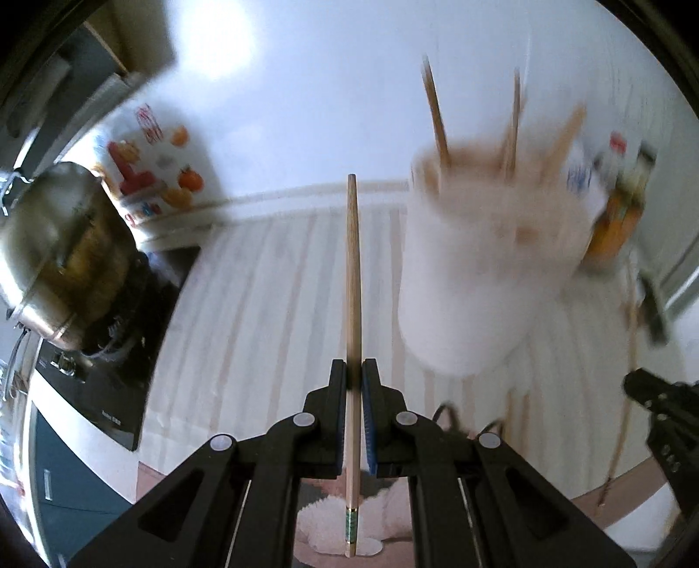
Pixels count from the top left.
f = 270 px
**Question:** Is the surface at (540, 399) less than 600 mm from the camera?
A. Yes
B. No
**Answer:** A. Yes

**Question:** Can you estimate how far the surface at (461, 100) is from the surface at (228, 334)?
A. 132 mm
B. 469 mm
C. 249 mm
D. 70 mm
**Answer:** B. 469 mm

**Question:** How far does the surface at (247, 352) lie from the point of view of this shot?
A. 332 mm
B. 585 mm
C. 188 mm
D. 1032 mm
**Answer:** A. 332 mm

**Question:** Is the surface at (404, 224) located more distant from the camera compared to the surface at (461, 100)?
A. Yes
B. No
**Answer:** A. Yes

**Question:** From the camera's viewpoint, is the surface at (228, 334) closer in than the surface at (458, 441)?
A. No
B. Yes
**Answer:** A. No

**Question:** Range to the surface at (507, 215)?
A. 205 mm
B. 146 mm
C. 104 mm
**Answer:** B. 146 mm

